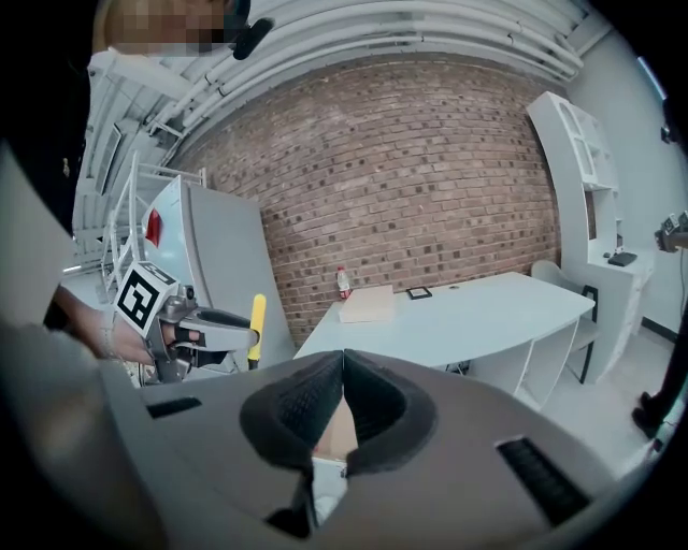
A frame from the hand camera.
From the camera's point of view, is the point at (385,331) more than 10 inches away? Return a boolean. true
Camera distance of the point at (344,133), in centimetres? About 84.6 centimetres.
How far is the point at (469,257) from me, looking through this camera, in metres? 0.857 metres from the camera.
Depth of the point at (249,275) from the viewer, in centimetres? The camera is 82.6 centimetres from the point at (249,275).
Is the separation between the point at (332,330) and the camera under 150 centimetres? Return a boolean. true
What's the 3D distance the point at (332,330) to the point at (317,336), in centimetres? Looks like 7.3 centimetres.
